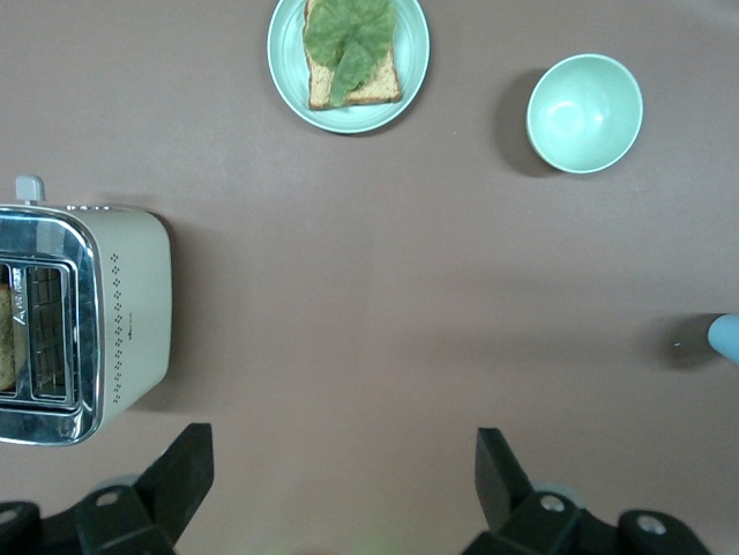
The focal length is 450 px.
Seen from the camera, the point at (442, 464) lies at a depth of 66 cm.
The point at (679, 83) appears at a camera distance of 57 cm.
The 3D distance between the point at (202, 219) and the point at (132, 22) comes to 26 cm.
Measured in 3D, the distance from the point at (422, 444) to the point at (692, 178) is 52 cm.
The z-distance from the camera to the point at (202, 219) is 61 cm.
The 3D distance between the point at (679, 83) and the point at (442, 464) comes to 60 cm.
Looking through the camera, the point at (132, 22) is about 57 cm away.
